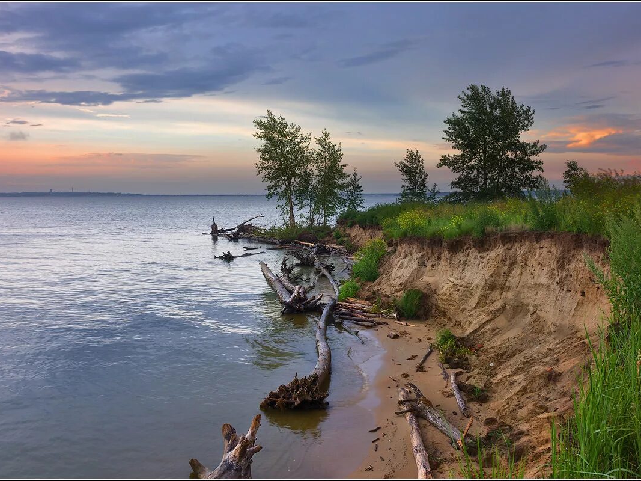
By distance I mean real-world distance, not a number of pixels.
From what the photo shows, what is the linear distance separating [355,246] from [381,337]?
24.5 metres

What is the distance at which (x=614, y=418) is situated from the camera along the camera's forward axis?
565cm

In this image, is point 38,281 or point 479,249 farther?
point 38,281

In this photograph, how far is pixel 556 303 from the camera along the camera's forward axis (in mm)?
11406

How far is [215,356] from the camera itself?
14.8 metres

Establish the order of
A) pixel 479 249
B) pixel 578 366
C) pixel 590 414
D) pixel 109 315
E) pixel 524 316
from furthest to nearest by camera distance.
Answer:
pixel 109 315, pixel 479 249, pixel 524 316, pixel 578 366, pixel 590 414

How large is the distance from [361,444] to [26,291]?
22211 millimetres

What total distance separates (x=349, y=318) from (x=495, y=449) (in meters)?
12.1

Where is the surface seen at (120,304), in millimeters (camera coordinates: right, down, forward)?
(-9310, 2978, 21747)

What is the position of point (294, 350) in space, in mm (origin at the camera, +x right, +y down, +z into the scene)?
(-876, 3650, 15448)

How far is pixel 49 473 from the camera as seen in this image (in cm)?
872

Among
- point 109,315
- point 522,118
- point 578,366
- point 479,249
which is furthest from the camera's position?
point 522,118

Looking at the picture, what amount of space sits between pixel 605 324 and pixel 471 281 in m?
6.31

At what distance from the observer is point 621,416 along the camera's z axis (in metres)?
5.62

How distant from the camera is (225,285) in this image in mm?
27040

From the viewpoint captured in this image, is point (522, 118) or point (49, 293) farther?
point (522, 118)

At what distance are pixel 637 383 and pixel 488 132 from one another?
3413 centimetres

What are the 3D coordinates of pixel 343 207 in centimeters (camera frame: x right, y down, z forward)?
(290, -404, 5714)

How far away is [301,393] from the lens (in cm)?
1090

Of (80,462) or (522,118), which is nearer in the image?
(80,462)

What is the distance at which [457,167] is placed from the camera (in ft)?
125

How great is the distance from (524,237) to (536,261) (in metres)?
1.04

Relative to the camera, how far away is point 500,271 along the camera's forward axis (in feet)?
46.4
